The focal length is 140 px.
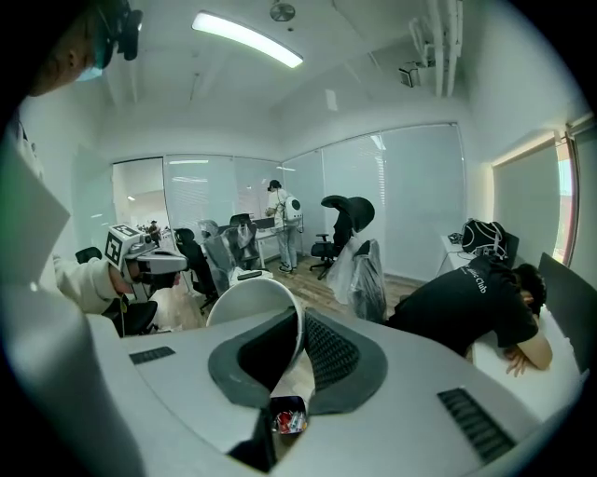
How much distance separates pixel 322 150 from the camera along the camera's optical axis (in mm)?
2491

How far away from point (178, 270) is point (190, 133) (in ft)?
9.88

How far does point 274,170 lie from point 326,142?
1.40 meters

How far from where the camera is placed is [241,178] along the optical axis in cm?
265.2

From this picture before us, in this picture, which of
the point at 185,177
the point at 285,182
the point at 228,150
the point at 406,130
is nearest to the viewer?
the point at 406,130

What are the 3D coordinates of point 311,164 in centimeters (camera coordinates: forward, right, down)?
(273.2, 17.7, -162.2)

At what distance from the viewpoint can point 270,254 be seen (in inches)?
134.46

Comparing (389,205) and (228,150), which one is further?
(228,150)

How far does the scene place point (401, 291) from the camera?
5.600 feet

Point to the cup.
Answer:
(256,311)

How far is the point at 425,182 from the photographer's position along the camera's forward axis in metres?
1.53

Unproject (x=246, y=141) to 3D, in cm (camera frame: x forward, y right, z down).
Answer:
(250.3, -118.2, -213.5)

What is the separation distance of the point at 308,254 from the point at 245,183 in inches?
85.14

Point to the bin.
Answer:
[286, 416]

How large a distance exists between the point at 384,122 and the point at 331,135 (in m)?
0.99

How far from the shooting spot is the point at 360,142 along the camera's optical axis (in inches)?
78.34

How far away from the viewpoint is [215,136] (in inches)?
80.73

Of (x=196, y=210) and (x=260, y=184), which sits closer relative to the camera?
(x=196, y=210)

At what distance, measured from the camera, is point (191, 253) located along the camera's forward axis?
4.454 ft
